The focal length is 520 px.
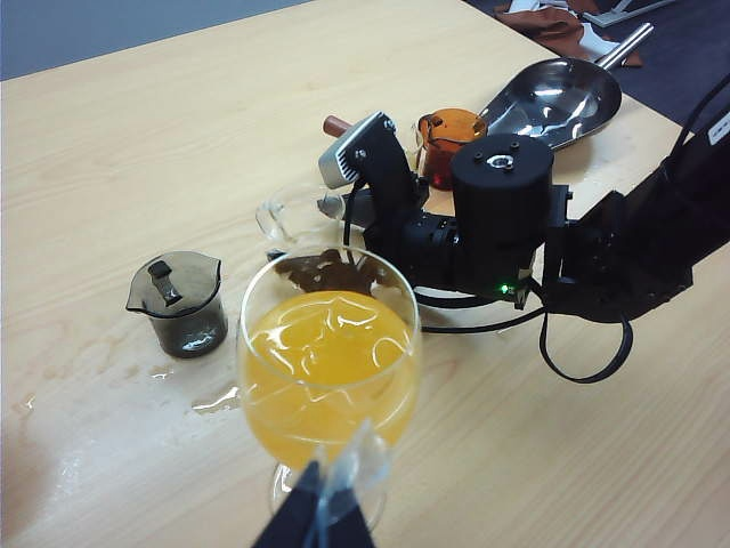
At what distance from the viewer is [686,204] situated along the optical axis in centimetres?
26.5

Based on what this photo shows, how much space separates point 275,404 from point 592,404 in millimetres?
284

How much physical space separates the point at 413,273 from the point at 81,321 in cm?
26.0

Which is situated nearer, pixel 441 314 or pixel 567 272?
pixel 567 272

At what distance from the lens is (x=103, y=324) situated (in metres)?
0.404

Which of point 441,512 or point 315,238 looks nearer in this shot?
point 441,512

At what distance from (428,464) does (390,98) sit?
0.443 m

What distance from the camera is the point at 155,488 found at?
33.1cm

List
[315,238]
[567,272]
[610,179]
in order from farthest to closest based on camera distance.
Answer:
[610,179] → [315,238] → [567,272]

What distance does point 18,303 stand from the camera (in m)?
0.410

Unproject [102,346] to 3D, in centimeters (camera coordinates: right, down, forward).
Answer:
(-20.5, 5.3, 39.1)

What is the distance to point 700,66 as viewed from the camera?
222.7 cm

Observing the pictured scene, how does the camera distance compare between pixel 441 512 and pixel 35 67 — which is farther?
pixel 35 67

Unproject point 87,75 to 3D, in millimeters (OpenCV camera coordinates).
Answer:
(-340, -236, 615)

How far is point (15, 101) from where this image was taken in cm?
57.3

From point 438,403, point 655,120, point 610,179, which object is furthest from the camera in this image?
point 655,120

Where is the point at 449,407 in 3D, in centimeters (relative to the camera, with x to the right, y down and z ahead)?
(5.5, 9.7, 38.1)

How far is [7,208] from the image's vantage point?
1.552 feet

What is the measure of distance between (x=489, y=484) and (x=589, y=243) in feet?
0.559

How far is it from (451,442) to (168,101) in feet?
1.599

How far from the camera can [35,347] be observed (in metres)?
0.387

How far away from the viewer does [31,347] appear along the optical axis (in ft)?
1.269

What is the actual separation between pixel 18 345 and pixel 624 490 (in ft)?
1.458
